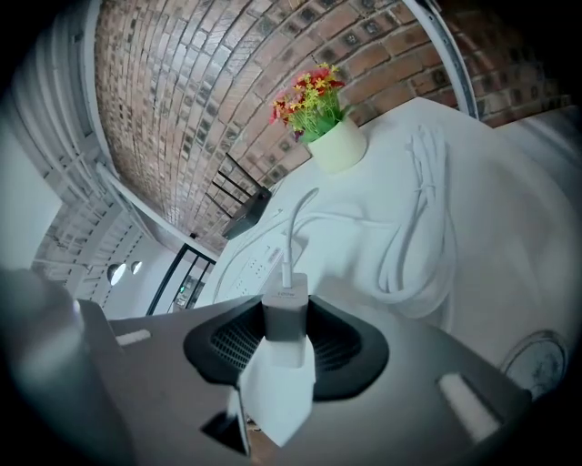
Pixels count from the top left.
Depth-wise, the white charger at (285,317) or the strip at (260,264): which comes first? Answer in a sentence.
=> Weighing the white charger at (285,317) against the strip at (260,264) for camera distance, the nearer is the white charger.
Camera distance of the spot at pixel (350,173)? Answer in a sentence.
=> The spot at pixel (350,173) lies at roughly 22.1 cm from the camera.
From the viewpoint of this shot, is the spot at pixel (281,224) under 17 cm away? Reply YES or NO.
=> NO
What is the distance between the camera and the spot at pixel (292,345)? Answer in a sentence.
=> The depth at the spot at pixel (292,345) is 8.4 cm.
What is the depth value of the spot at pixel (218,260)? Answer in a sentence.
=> The depth of the spot at pixel (218,260) is 53.2 cm.
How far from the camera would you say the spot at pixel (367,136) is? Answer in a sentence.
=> The camera is separated from the spot at pixel (367,136) by 25.1 cm.
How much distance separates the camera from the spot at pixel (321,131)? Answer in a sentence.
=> The distance from the camera to the spot at pixel (321,131) is 20.7 cm.
